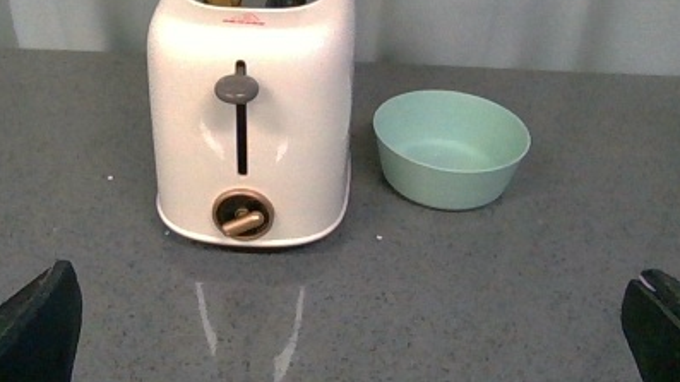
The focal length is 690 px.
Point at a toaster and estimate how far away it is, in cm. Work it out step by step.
Pixel: (249, 77)
Endpoints: (149, 89), (350, 89)
Apparent span = 350 - 149 = 201 px
True span ≈ 12.0 cm
Distance from the camera = focal length × true span / apparent span = 690 × 12.0 / 201 = 41.2 cm
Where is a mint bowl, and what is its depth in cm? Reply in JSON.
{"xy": [451, 146], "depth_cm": 58.4}
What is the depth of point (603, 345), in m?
0.407
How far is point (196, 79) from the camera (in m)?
0.392
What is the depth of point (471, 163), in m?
0.565
